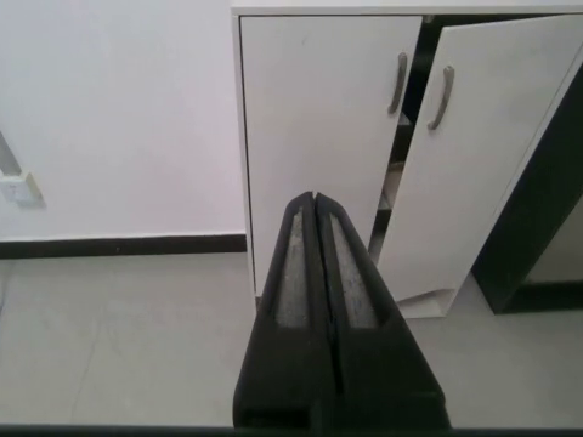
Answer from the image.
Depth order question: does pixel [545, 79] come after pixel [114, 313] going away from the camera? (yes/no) No
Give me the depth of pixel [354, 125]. Depth: 635 millimeters.
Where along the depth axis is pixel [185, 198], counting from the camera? Roughly 1065 millimeters.
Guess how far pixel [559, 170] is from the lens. I'd say 830 millimeters.
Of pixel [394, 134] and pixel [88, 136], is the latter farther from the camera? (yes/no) Yes
